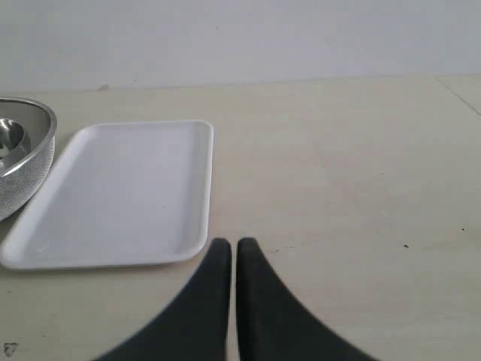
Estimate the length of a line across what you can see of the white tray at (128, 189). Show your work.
True span ≈ 19.7 cm
Edge pixels: (32, 198), (209, 191)
Span in the image = √((209 - 32)² + (198 - 191)²) = 177 px
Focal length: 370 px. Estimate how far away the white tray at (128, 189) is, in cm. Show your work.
Depth = focal length × true span / span in the image = 370 × 19.7 / 177 = 41.2 cm
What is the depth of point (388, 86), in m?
0.64
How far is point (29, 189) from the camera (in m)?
0.39
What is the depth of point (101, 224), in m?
0.39
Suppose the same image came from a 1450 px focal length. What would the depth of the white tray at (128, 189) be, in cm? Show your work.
Depth = focal length × true span / span in the image = 1450 × 19.7 / 177 = 161.4 cm
